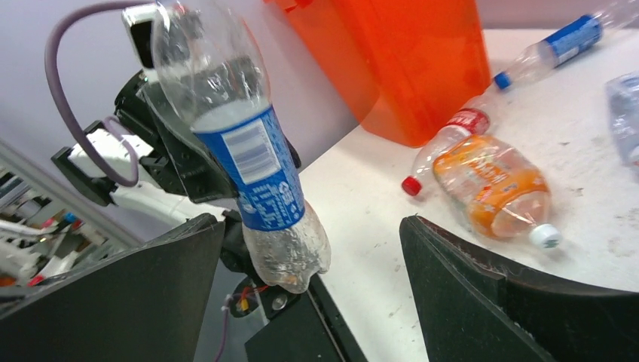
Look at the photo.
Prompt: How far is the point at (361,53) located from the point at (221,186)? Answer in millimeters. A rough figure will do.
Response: ~393 mm

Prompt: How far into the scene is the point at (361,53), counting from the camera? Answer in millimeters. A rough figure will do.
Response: ~528 mm

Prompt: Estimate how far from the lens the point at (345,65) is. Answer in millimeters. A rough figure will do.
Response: ~612 mm

